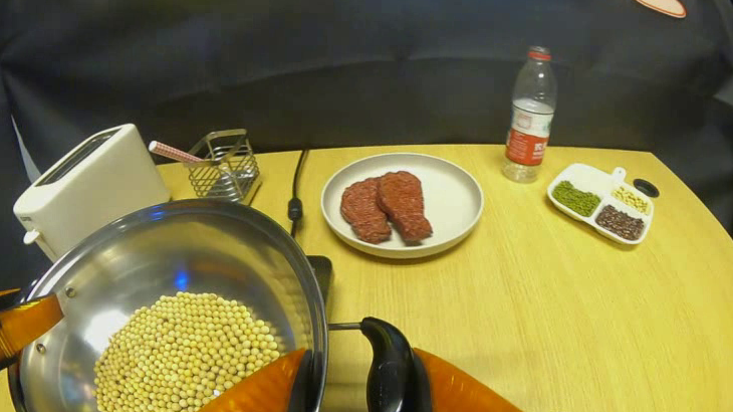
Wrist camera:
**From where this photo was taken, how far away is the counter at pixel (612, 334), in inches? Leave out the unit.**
9.0

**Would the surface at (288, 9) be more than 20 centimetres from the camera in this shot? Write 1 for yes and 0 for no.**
1

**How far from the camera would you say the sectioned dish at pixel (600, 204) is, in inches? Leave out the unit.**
14.4

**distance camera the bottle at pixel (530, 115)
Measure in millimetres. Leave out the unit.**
387

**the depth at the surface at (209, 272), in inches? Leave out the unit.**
9.2

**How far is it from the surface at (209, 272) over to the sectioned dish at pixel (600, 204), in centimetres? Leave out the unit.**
48.1

